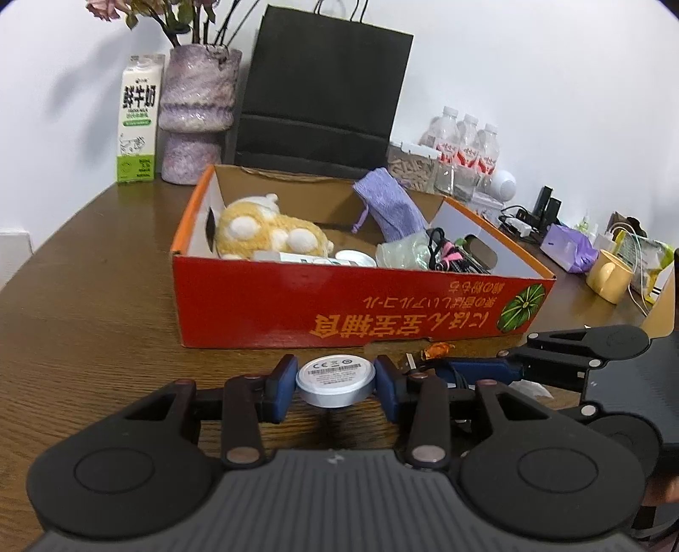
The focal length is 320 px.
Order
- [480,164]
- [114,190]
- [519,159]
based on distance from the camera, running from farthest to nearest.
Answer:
1. [519,159]
2. [480,164]
3. [114,190]

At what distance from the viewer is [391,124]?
489 mm

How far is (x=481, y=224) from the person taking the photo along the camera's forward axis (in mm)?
369

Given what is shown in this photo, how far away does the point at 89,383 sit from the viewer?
0.147 metres

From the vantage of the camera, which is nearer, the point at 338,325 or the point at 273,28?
the point at 338,325

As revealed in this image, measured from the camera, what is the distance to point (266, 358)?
206mm

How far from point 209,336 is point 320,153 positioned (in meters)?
0.405

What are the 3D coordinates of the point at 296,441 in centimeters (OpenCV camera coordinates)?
(-2.3, 8.6, 15.8)

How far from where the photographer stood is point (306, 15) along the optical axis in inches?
14.69

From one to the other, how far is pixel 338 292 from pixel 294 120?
1.280ft

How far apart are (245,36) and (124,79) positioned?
0.774 ft

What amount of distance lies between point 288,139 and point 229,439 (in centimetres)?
50.0

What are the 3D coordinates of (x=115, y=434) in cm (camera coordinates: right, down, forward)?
(-5.2, 3.5, 5.5)

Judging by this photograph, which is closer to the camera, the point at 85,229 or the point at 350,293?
the point at 350,293

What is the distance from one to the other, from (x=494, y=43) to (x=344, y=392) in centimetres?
81.3

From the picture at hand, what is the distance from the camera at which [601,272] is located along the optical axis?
45.4cm

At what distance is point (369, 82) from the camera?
44.8 cm

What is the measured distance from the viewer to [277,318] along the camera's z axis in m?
0.195

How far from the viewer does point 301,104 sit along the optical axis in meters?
0.454

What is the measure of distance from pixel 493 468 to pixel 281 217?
259 mm

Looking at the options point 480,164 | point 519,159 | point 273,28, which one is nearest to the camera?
point 273,28

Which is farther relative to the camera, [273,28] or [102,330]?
[273,28]

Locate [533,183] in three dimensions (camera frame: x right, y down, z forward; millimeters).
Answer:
(561, -287, 747)
